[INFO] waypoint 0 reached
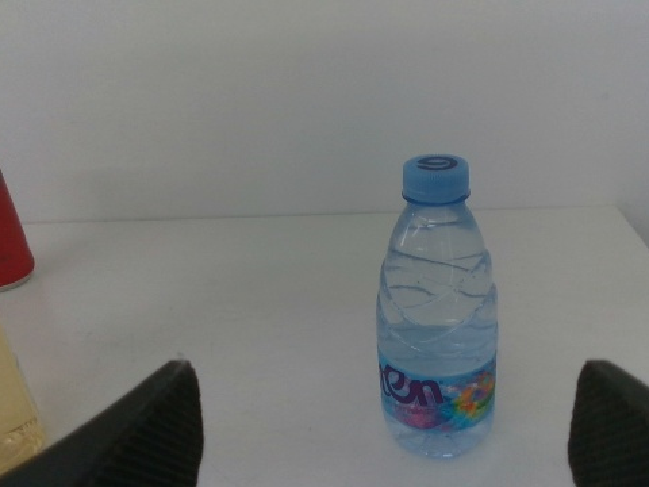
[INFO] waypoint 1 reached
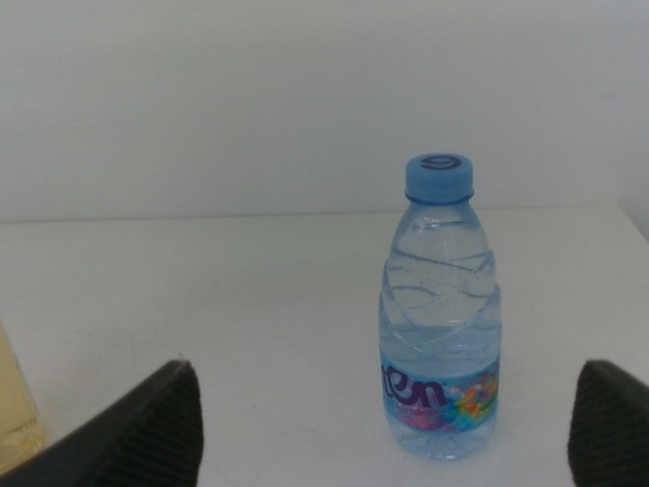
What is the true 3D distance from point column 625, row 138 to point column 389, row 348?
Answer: ~398 millimetres
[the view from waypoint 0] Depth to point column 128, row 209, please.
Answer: ~667 millimetres
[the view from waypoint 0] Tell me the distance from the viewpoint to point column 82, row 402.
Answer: ~403 millimetres
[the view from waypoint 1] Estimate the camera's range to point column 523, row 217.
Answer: ~605 millimetres
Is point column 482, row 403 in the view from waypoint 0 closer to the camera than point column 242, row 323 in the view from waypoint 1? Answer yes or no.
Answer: yes
